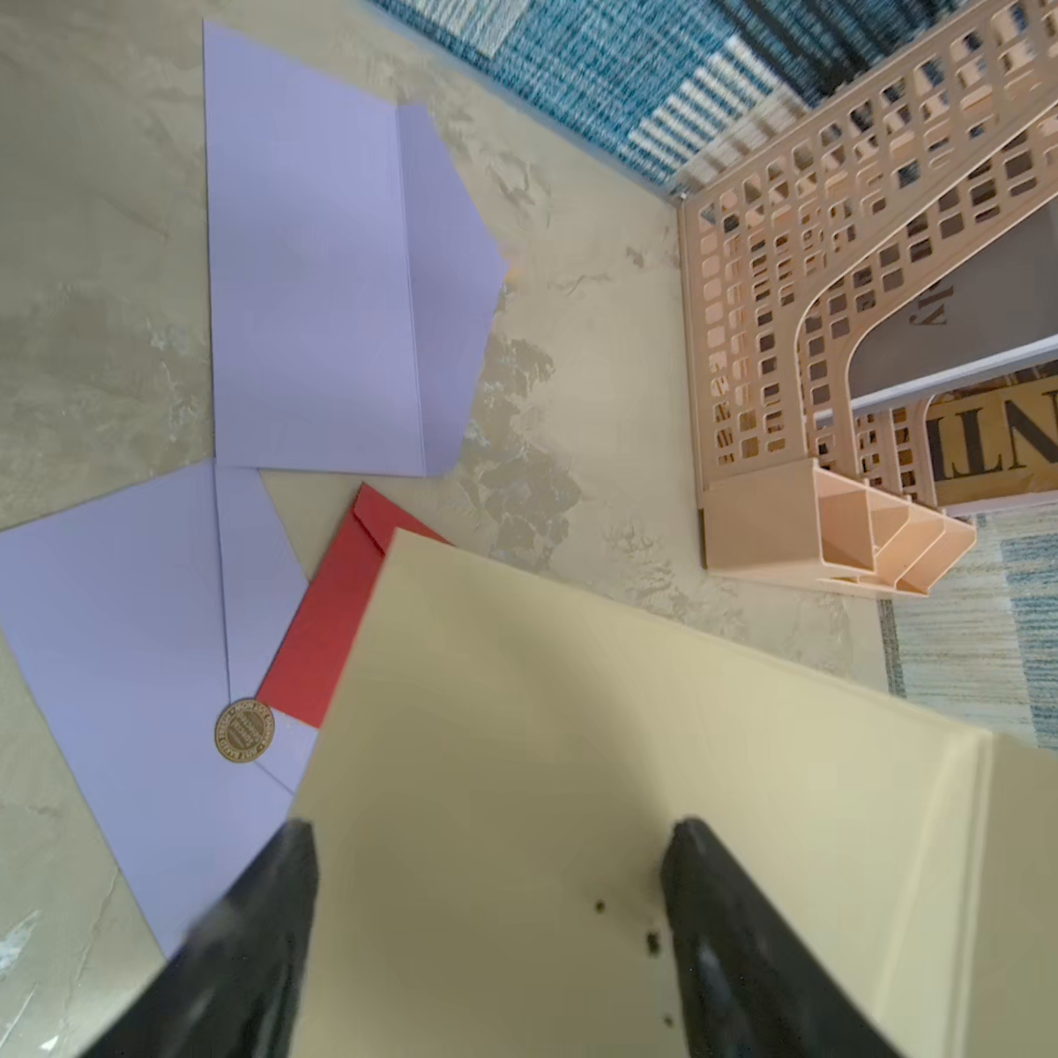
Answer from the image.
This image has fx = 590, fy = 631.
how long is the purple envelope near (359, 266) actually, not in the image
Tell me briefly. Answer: Probably 212 mm.
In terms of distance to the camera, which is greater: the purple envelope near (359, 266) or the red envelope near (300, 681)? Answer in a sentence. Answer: It's the purple envelope.
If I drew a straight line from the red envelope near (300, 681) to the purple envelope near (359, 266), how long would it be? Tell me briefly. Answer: Approximately 206 mm.
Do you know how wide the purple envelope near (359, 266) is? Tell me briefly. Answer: Around 149 mm, I'd say.
